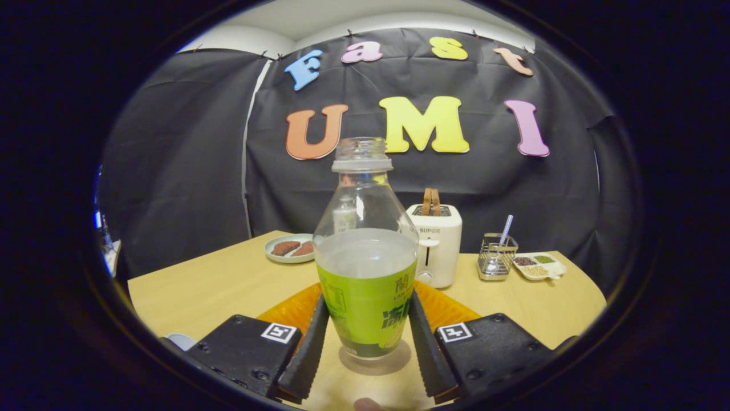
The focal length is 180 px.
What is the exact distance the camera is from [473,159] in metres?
0.55

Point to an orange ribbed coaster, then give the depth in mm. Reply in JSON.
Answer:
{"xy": [296, 308], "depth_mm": 99}

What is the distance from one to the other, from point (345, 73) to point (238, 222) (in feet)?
3.42

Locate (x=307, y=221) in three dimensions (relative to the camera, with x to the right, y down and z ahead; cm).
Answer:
(-27.1, 5.8, 75.8)

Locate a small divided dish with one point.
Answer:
(538, 265)

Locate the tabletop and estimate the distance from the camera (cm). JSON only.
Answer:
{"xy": [228, 279], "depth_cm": 33.3}

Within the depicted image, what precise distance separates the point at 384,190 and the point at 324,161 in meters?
0.67

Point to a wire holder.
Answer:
(497,257)

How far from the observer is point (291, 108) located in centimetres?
73.5

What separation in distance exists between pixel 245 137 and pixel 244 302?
0.98 m

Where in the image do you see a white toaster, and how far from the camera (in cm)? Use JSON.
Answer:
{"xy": [438, 246], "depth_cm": 32.0}

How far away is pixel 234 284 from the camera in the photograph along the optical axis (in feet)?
1.04

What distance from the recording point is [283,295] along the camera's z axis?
315 mm

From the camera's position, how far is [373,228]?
0.10 metres

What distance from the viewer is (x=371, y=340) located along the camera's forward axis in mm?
107

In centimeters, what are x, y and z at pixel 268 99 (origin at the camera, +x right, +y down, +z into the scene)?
(-58.4, -72.9, 74.1)

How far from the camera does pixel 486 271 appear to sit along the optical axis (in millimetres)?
328

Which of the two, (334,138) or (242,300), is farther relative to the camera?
(334,138)

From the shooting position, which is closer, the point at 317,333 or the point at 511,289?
the point at 317,333

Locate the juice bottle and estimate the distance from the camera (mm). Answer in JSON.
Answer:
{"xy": [365, 251], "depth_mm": 96}

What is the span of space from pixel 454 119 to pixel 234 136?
1083mm

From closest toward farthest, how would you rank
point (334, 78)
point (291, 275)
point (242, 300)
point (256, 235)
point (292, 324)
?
point (292, 324) → point (242, 300) → point (291, 275) → point (334, 78) → point (256, 235)

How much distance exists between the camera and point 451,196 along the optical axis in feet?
1.94
